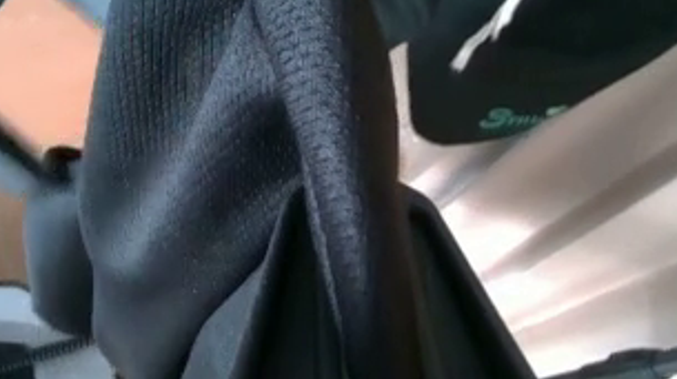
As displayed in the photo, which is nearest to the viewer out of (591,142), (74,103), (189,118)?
(189,118)

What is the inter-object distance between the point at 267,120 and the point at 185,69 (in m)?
0.021

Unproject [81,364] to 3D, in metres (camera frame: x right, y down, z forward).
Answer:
(-0.348, 0.237, 0.934)

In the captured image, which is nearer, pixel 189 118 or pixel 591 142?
pixel 189 118

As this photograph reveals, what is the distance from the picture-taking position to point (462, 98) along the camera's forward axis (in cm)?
72.9

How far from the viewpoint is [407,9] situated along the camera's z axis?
605mm

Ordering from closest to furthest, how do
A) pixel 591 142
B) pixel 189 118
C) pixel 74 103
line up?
pixel 189 118
pixel 591 142
pixel 74 103

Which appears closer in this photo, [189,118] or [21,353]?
[189,118]

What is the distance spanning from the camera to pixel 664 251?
894 millimetres

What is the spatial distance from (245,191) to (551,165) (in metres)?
0.916

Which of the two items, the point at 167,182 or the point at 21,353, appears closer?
the point at 167,182

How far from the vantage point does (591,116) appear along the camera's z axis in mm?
886

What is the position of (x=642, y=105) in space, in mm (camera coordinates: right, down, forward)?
(336, -92, 817)

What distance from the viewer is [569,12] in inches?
23.70

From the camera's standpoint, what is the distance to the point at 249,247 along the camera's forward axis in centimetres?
14.3

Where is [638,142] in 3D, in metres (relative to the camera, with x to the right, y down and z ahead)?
(0.347, -0.053, 0.855)

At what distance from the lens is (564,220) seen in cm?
103.6

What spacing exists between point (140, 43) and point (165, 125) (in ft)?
0.054

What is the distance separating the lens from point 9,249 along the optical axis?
1.163m

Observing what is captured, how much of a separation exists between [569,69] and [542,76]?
0.025 m

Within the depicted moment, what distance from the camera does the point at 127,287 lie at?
0.161 metres

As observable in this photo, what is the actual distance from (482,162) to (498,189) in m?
0.050

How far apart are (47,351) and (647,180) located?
787 mm
